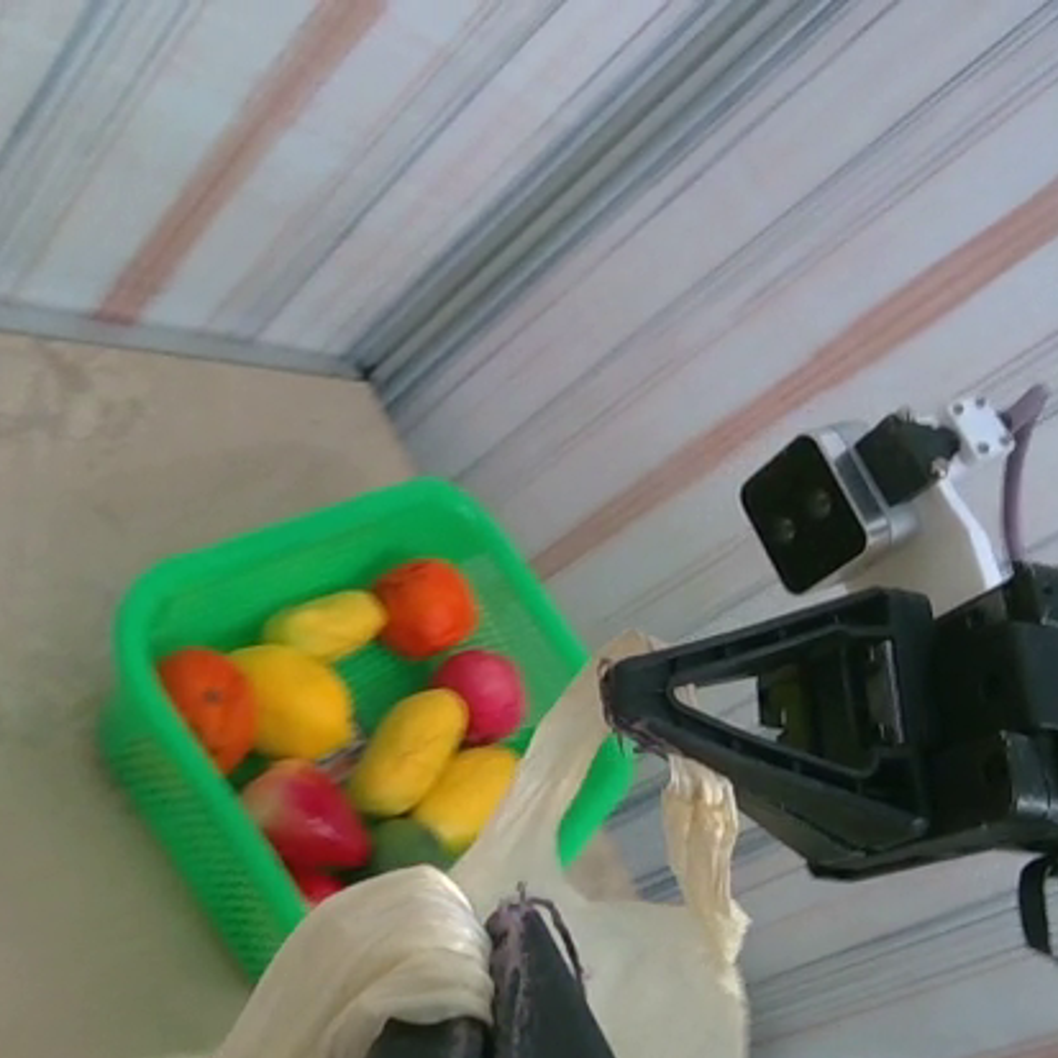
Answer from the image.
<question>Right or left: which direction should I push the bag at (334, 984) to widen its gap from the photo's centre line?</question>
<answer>Left.</answer>
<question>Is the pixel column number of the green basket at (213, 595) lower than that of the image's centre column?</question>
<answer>Yes.</answer>
